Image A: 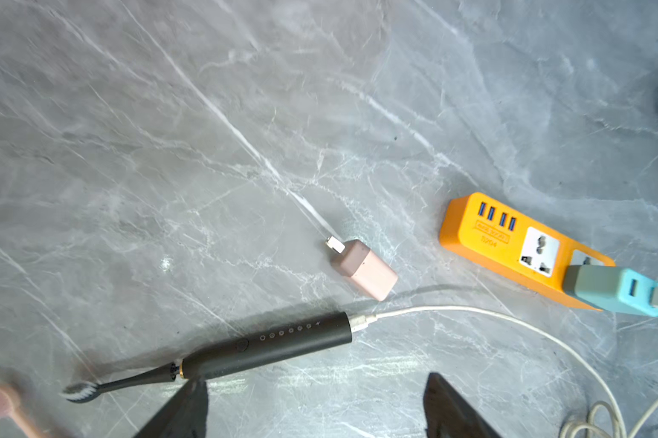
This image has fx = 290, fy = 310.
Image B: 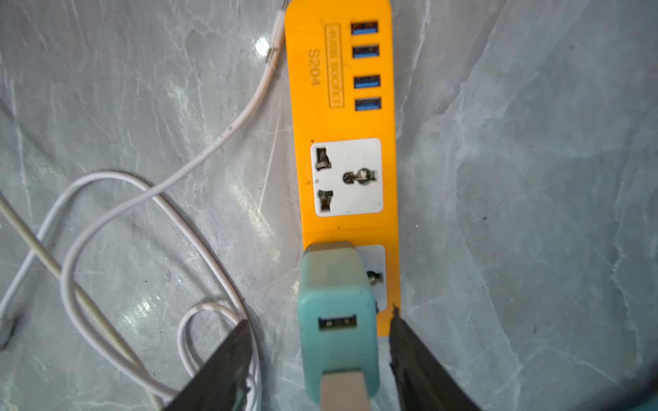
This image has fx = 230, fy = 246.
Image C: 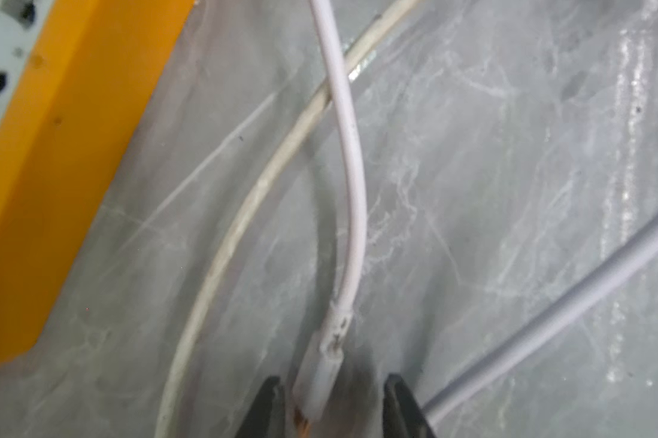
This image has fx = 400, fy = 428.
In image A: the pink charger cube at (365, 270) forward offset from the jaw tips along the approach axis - 12.4 cm
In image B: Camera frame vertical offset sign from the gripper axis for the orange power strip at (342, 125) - Up
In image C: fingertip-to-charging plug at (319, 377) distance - 0.6 cm
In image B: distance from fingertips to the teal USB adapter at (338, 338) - 2.2 cm
